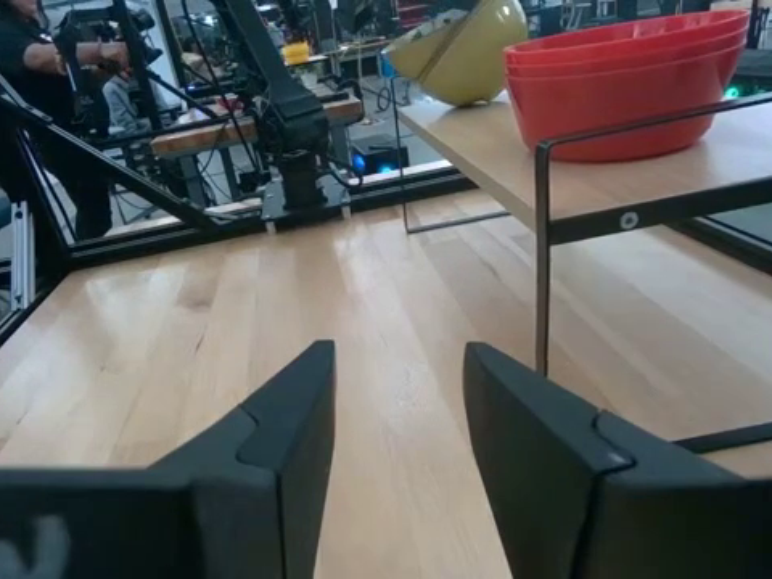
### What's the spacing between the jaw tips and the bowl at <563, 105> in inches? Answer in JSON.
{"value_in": 8.4}

